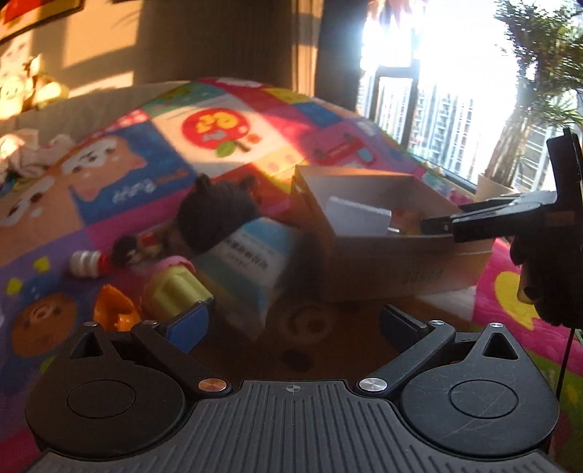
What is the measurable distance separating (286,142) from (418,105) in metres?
2.776

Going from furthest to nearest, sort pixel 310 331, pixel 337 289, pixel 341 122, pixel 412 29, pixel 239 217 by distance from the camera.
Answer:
1. pixel 412 29
2. pixel 341 122
3. pixel 239 217
4. pixel 337 289
5. pixel 310 331

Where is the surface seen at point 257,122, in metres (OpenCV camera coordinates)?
(-0.070, -0.235, 0.505)

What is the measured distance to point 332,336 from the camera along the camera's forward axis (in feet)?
0.673

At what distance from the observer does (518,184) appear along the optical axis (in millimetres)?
1431

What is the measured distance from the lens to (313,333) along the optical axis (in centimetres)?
20.6

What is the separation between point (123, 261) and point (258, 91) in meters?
0.519

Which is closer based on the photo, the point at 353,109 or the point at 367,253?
the point at 367,253

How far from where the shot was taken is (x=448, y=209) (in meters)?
0.294

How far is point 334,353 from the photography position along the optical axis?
0.190 metres

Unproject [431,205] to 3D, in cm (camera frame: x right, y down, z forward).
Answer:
(18.5, -4.7, 33.0)

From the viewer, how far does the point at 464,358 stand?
79mm

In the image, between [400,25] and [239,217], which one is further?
[400,25]

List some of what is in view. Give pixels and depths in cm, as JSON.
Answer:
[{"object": "box", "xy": [401, 266], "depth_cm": 22.4}, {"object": "yellow-green toy", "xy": [175, 287], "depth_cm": 18.9}, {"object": "black plush", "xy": [219, 215], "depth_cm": 25.4}, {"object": "tissue pack", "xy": [251, 262], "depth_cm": 21.6}]

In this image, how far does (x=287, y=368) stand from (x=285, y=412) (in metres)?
0.135

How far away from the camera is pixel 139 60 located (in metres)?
0.961

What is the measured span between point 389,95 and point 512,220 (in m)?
3.348

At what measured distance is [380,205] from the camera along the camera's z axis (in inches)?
15.45
